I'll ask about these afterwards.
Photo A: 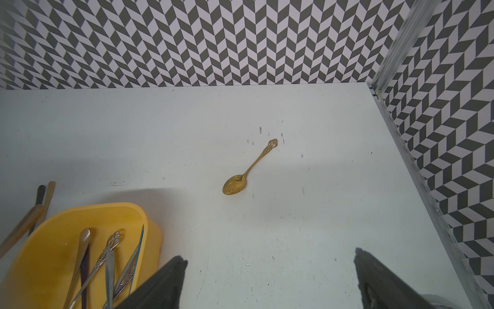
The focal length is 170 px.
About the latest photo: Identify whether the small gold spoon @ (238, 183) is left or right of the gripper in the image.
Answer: Left.
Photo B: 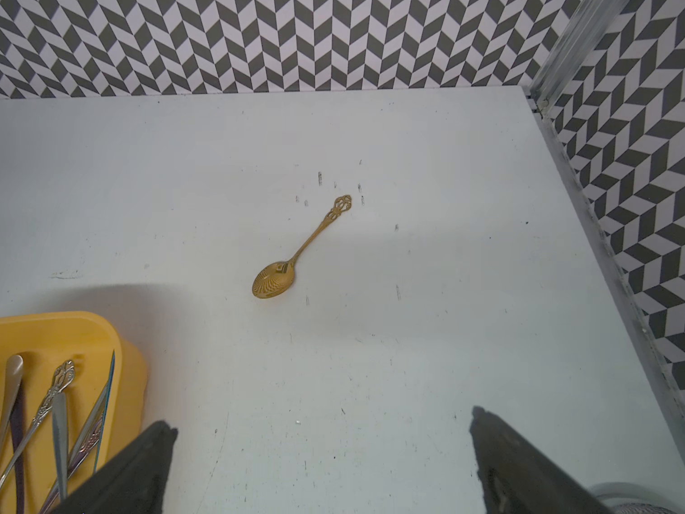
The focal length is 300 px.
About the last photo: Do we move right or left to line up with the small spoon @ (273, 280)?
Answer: Left.
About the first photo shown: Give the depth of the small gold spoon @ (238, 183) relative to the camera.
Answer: About 34 cm.
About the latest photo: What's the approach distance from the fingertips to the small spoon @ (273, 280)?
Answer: About 22 cm.
